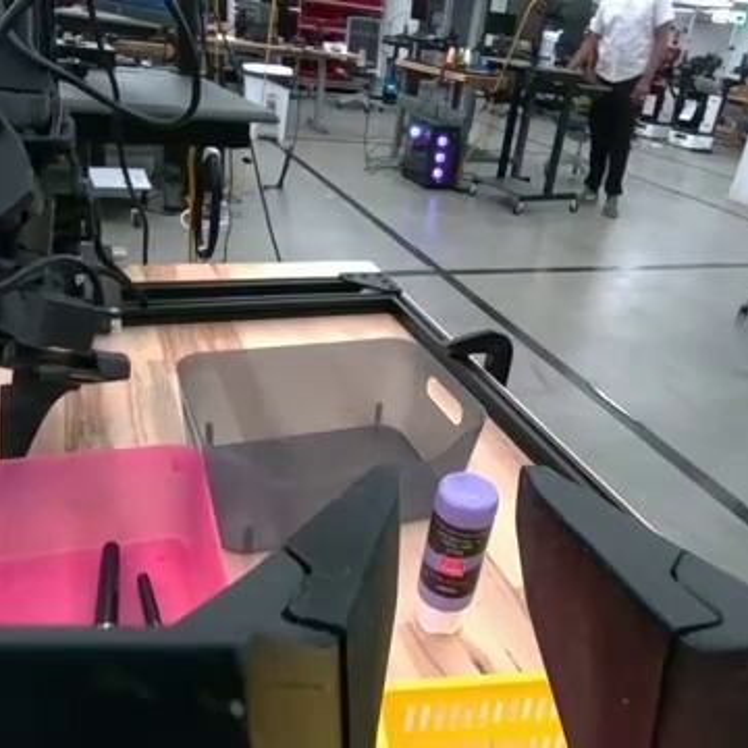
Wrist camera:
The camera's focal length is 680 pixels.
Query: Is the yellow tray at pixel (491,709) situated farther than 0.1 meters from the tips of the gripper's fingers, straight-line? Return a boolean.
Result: True
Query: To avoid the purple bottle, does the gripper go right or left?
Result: Left.
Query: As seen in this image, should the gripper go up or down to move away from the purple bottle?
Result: Up.
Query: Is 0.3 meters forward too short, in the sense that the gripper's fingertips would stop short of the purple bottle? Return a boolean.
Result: False
